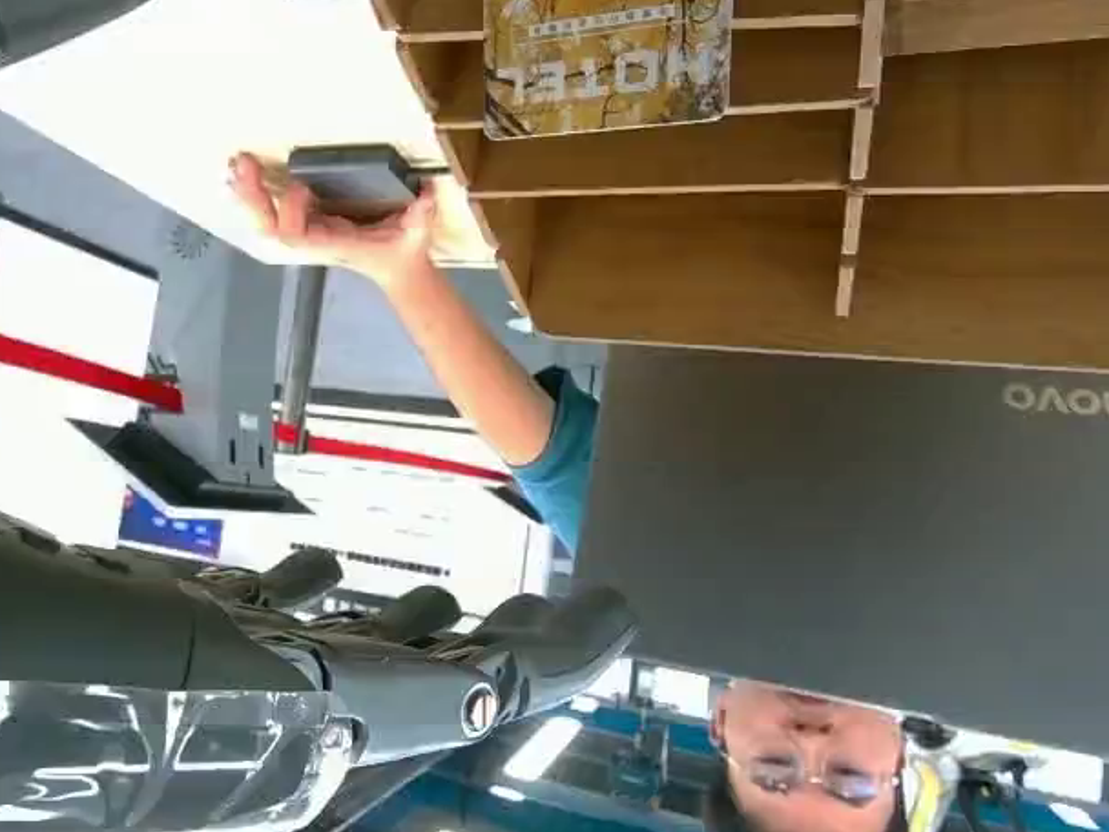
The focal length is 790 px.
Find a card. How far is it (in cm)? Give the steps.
Pixel: (606, 37)
Opposite edges: (484, 51), (730, 51)
Span in the image = 730 - 484 = 246 px
Physical span ≈ 5.4 cm
Depth = focal length × physical span / span in the image = 790 × 5.4 / 246 = 17.3 cm
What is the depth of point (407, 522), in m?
7.047
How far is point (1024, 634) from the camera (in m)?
0.267
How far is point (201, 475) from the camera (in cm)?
145.9
